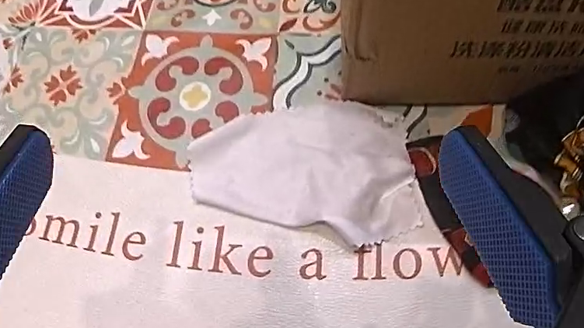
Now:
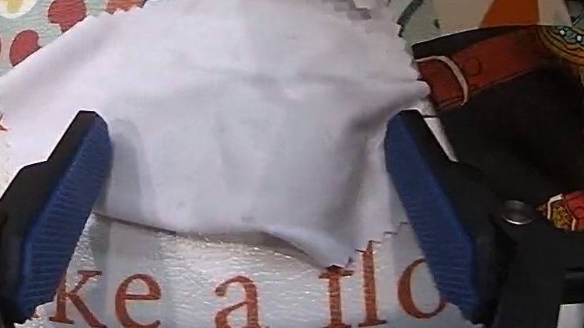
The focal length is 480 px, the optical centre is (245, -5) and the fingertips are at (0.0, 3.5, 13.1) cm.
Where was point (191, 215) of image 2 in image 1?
[293, 217]
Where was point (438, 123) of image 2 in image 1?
[419, 182]
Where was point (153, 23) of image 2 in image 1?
[277, 121]
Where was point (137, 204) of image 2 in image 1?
[265, 211]
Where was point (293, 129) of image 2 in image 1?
[345, 179]
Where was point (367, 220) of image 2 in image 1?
[376, 230]
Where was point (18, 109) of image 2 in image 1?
[199, 161]
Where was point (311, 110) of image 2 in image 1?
[355, 170]
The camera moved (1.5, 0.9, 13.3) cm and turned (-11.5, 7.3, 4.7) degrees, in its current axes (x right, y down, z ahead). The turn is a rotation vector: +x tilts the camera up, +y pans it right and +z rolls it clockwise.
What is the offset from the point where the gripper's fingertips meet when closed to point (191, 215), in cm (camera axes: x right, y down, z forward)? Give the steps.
In image 1: (293, 217)
Lens distortion: too large to triangulate
Depth ≈ 11.5 cm
Right of the camera ≈ -1.4 cm
Down from the camera ≈ 5.7 cm
Offset = (right, down, depth) - fingertips = (-1.4, 5.7, 11.5) - (0.0, 3.5, 13.1) = (-1.4, 2.2, -1.6) cm
Between the fingers? maybe
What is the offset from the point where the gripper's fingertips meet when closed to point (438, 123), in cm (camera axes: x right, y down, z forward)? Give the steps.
In image 1: (419, 182)
Lens distortion: too large to triangulate
Depth ≈ 12.3 cm
Right of the camera ≈ 5.4 cm
Down from the camera ≈ 3.6 cm
Offset = (right, down, depth) - fingertips = (5.4, 3.6, 12.3) - (0.0, 3.5, 13.1) = (5.4, 0.1, -0.8) cm
Between the fingers? no
